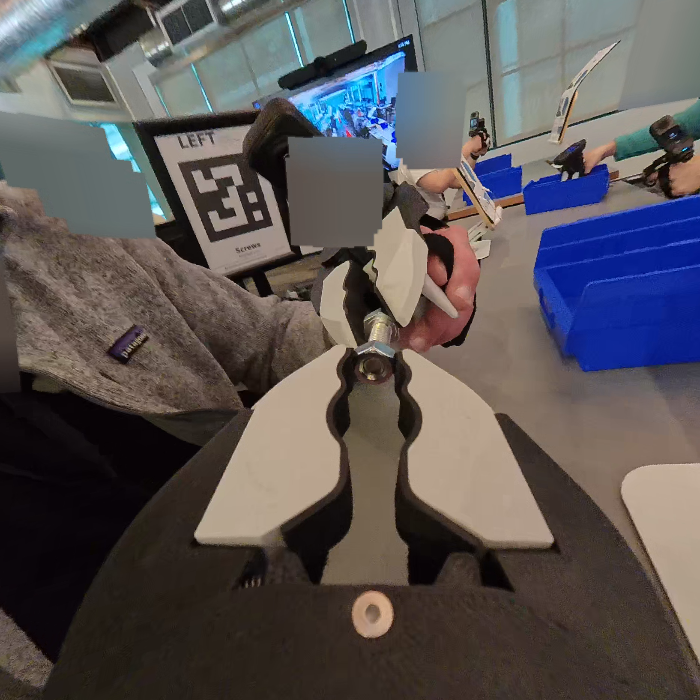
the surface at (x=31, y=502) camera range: 24.3 centimeters.
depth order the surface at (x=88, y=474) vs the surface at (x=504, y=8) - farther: The surface at (x=504, y=8).
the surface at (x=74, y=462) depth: 26.8 centimeters.
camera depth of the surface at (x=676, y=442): 24.1 centimeters.
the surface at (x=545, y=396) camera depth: 32.8 centimeters.
